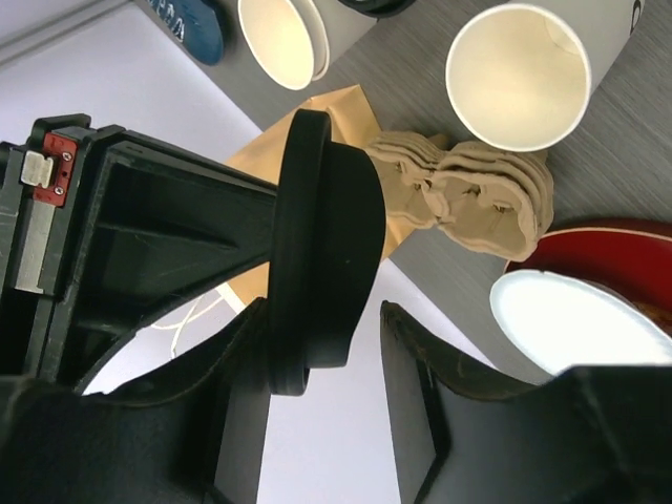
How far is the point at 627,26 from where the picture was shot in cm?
24.2

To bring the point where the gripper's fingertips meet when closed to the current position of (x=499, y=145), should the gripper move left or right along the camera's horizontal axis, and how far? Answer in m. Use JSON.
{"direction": "right", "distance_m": 0.111}

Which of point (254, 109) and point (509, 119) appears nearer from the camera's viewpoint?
point (509, 119)

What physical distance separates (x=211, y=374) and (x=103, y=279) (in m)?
0.075

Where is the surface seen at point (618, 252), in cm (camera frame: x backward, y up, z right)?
(-38.7, 0.2, 26.8)

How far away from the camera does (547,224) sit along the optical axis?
364 mm

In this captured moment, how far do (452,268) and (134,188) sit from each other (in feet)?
1.797

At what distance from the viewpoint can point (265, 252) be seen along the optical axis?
0.158m

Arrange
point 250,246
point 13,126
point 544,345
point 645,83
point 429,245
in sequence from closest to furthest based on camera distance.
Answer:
point 250,246 < point 645,83 < point 544,345 < point 429,245 < point 13,126

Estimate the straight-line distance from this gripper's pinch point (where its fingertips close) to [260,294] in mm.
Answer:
323

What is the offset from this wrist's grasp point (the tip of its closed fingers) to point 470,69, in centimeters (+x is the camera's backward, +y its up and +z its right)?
(-10.8, 13.4, 8.7)

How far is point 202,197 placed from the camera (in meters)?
0.143

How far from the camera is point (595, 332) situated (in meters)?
0.455

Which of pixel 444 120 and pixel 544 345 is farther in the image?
pixel 544 345

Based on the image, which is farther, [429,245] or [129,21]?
[129,21]

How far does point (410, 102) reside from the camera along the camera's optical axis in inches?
17.93

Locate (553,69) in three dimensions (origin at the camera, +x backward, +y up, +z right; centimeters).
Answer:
(-26.0, 11.8, 13.8)

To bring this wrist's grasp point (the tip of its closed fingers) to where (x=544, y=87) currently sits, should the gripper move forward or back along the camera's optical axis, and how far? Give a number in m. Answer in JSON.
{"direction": "forward", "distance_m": 0.105}

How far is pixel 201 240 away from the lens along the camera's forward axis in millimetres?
146

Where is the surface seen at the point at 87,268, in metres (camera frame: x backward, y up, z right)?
(-0.130, -0.004, -0.079)

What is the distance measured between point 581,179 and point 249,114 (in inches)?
22.53

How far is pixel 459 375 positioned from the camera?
8.8 centimetres

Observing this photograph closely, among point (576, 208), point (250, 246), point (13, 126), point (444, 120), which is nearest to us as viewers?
point (250, 246)

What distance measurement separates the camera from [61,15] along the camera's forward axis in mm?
738

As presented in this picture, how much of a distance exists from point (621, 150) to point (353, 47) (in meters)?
0.289

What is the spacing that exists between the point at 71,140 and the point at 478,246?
37.5 centimetres

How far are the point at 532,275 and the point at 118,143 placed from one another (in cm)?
42.5
